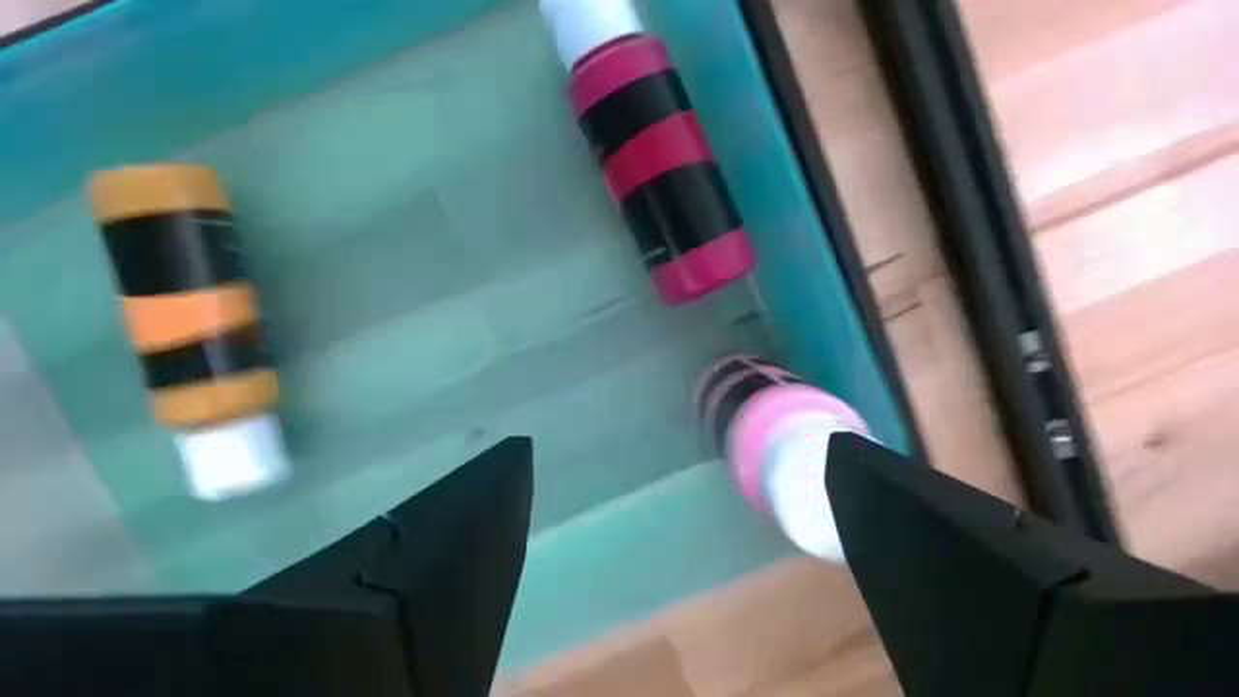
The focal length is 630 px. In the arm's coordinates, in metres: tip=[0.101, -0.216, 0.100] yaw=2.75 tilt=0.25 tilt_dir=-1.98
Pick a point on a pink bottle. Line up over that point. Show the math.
Pink bottle: pixel (777, 436)
Spot straight below the gripper: (660, 365)
Error right in the image ≈ 0.022 m
Error up in the image ≈ -0.003 m
Image right, in the arm's axes = (cos(yaw), sin(yaw)) = (cos(2.75), sin(2.75)) = (-0.924, 0.382)
Image up, in the arm's axes = (-sin(yaw), cos(yaw)) = (-0.382, -0.924)
Move = error right * image right + error up * image up = 0.022 * (-0.924, 0.382) + (-0.003) * (-0.382, -0.924) = (-0.019, 0.011) m
Goal = tip + move = (0.101, -0.216) + (-0.019, 0.011) = (0.082, -0.205) m
Distance to move = sqrt((-0.019)^2 + 0.011^2) = 0.022 m
Lined up before the move (within 0.02 m)? 0.022 >= 0.02, so no
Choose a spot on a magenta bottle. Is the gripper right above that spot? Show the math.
Magenta bottle: pixel (659, 165)
Spot straight below the gripper: (660, 365)
Error right in the image ≈ -0.003 m
Error up in the image ≈ 0.063 m
Image right, in the arm's axes = (cos(yaw), sin(yaw)) = (cos(2.75), sin(2.75)) = (-0.924, 0.382)
Image up, in the arm's axes = (-sin(yaw), cos(yaw)) = (-0.382, -0.924)
Move = error right * image right + error up * image up = -0.003 * (-0.924, 0.382) + 0.063 * (-0.382, -0.924) = (-0.021, -0.059) m
Goal = tip + move = (0.101, -0.216) + (-0.021, -0.059) = (0.080, -0.275) m
Distance to move = sqrt((-0.021)^2 + (-0.059)^2) = 0.063 m
Lined up (within 0.02 m)? 0.063 >= 0.02, so no
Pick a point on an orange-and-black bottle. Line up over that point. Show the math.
Orange-and-black bottle: pixel (184, 318)
Spot straight below the gripper: (660, 365)
Error right in the image ≈ -0.140 m
Error up in the image ≈ 0.019 m
Image right, in the arm's axes = (cos(yaw), sin(yaw)) = (cos(2.75), sin(2.75)) = (-0.924, 0.382)
Image up, in the arm's axes = (-sin(yaw), cos(yaw)) = (-0.382, -0.924)
Move = error right * image right + error up * image up = -0.140 * (-0.924, 0.382) + 0.019 * (-0.382, -0.924) = (0.122, -0.071) m
Goal = tip + move = (0.101, -0.216) + (0.122, -0.071) = (0.223, -0.287) m
Distance to move = sqrt(0.122^2 + (-0.071)^2) = 0.141 m
Lined up before the move (within 0.02 m)? 0.141 >= 0.02, so no
